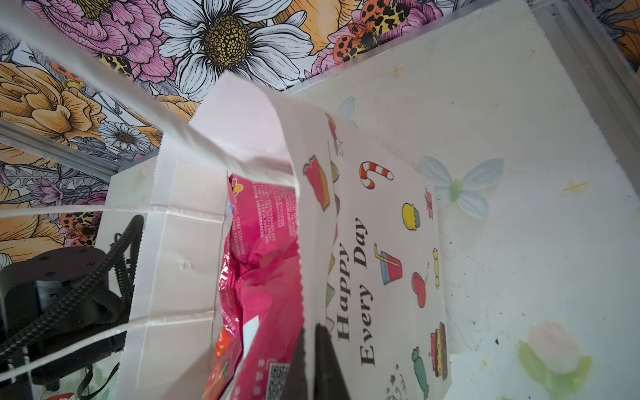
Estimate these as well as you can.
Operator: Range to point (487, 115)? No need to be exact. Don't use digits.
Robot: thirty-three centimetres
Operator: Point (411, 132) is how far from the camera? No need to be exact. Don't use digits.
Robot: thirty-seven centimetres
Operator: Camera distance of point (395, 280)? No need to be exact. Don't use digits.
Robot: sixteen centimetres
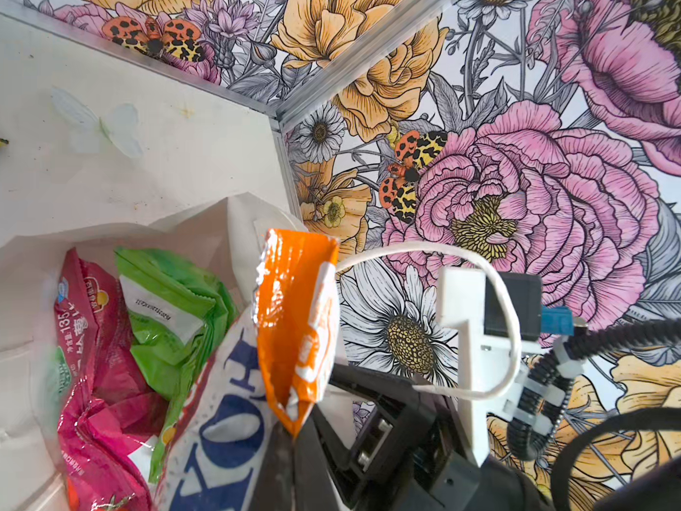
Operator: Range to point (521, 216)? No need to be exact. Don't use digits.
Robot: fifty-three centimetres
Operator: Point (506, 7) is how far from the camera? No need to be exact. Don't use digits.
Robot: fifty-three centimetres
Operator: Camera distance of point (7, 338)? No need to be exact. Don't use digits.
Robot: twenty-seven centimetres
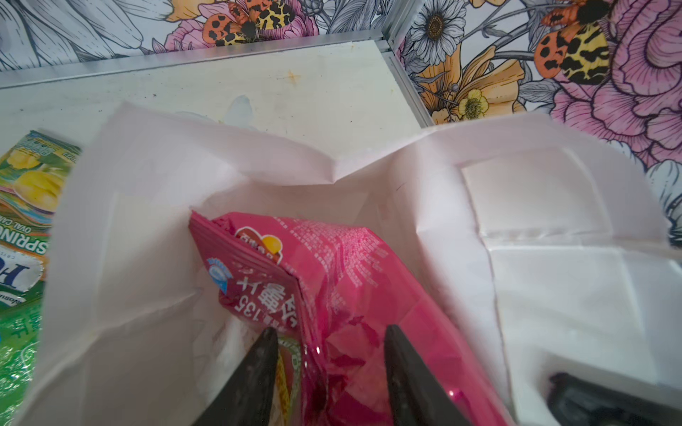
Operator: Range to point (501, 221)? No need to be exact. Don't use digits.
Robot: eleven centimetres
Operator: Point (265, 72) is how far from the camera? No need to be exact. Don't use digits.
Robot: forty centimetres
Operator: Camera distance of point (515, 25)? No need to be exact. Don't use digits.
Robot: thirty-six centimetres
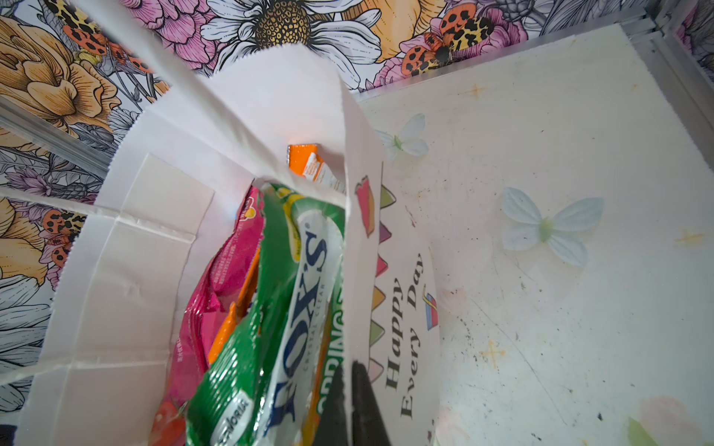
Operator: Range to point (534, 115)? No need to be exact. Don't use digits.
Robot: thirty-six centimetres
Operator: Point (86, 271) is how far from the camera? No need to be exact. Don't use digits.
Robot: eighteen centimetres
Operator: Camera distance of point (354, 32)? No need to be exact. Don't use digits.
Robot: forty-two centimetres
